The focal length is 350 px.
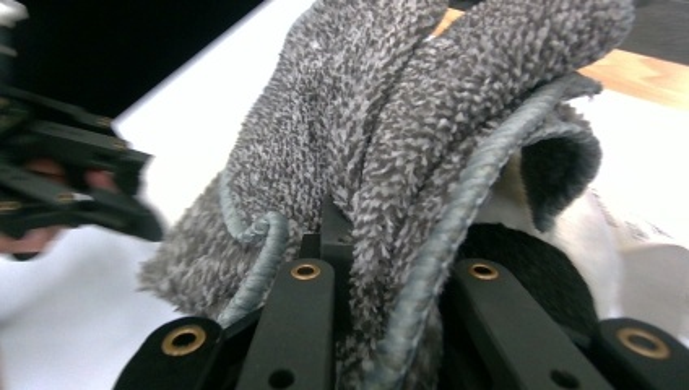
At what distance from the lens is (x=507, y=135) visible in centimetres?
7.2

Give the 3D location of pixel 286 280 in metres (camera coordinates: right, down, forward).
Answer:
(-0.011, 0.017, 0.071)

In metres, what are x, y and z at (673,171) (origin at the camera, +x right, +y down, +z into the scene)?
(0.218, -0.016, 0.231)

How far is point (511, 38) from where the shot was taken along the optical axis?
0.242ft

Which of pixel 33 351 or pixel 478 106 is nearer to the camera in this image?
pixel 478 106

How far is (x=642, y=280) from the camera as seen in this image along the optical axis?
0.206m

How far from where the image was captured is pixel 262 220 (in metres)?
0.112

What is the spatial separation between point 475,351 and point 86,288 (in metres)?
0.367

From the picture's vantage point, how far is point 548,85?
0.076 metres

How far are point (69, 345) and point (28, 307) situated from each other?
0.074 m

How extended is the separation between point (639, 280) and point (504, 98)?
206mm

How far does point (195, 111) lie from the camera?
1.343ft

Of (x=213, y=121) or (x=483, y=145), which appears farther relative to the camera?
(x=213, y=121)

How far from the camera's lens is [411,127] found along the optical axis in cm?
7.6

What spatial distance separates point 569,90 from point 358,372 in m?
0.075

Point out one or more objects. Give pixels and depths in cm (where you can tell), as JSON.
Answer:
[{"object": "panda", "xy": [527, 268]}, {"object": "cloth", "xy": [358, 122], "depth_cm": 8.5}]

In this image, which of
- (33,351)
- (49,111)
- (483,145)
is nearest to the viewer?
(483,145)

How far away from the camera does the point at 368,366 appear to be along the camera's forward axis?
0.070 metres
